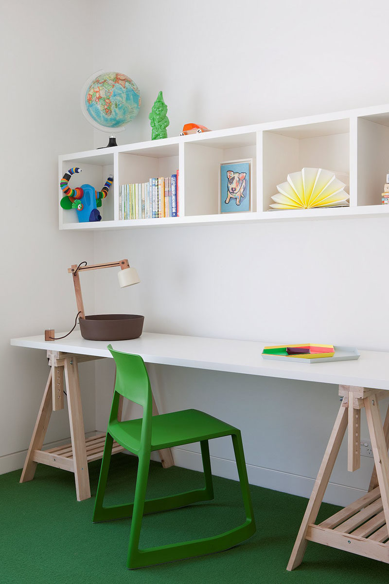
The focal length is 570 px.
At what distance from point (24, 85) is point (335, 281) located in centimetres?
198

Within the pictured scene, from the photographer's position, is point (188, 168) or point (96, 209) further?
point (96, 209)

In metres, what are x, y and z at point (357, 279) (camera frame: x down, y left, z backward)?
(-0.05, -0.71, -2.48)

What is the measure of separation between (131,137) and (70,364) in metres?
1.38

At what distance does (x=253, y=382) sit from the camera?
9.33ft

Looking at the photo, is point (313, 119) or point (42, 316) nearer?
point (313, 119)

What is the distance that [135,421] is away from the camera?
94.2 inches

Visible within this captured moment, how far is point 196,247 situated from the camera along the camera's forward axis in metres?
3.04

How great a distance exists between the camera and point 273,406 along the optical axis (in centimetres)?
278

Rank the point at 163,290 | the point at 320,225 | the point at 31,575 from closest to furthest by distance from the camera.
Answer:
1. the point at 31,575
2. the point at 320,225
3. the point at 163,290

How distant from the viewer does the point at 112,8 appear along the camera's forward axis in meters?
3.36

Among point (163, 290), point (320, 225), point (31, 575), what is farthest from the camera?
point (163, 290)

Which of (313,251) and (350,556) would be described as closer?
(350,556)

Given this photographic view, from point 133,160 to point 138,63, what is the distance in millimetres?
629

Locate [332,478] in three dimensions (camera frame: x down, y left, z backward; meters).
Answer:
(0.84, -0.62, -2.58)

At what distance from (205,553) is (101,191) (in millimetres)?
2004

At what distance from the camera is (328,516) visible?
7.98 ft

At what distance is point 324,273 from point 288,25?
1.15 metres

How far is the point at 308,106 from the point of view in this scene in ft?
8.48

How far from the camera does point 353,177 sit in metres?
2.17

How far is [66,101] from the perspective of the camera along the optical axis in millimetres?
3346

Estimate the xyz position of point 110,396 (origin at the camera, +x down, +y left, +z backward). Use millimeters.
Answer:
(635, 514, -3475)

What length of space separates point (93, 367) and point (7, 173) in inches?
49.7
